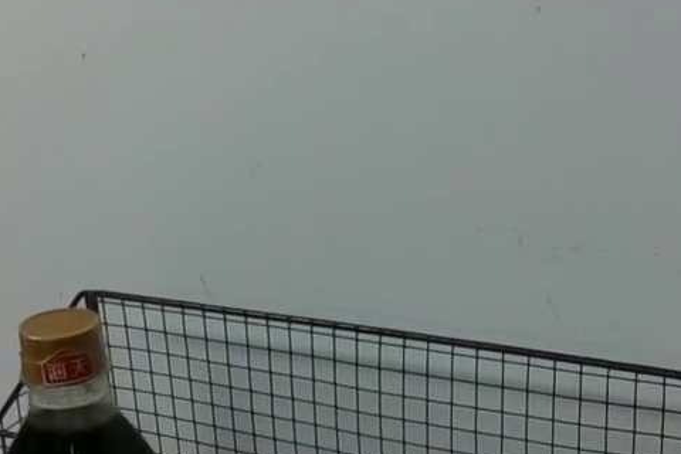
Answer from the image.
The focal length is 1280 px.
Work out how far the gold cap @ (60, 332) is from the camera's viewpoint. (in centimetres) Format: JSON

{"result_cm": 55.2}

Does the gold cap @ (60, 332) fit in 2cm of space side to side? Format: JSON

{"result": false}

